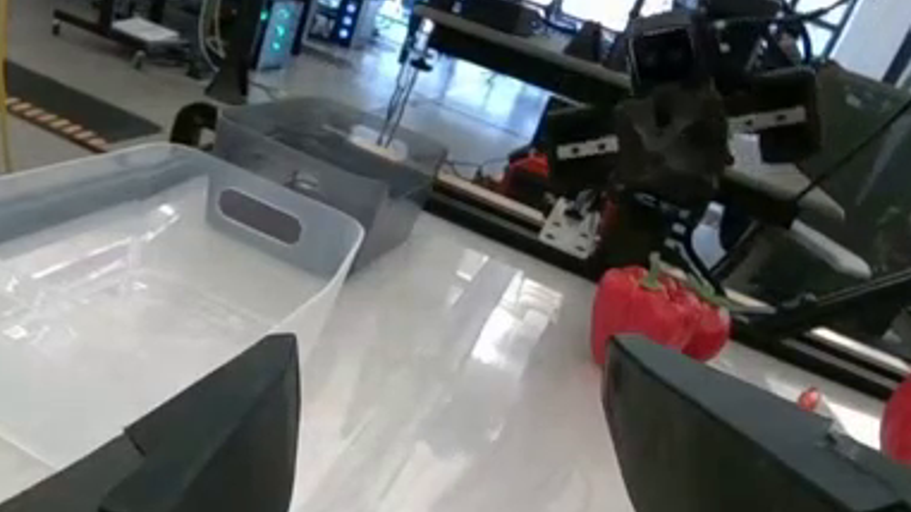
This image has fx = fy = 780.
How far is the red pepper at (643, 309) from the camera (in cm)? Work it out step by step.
Actual span ≈ 5.9 cm
Edges: (592, 320), (677, 302)
Span in the image = √((677 − 592)² + (320 − 302)²) = 87 px
Depth = focal length × actual span ÷ span in the image = 780 × 5.9 ÷ 87 = 52.9 cm
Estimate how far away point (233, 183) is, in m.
0.51
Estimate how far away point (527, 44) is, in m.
1.44
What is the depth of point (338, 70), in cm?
388.3
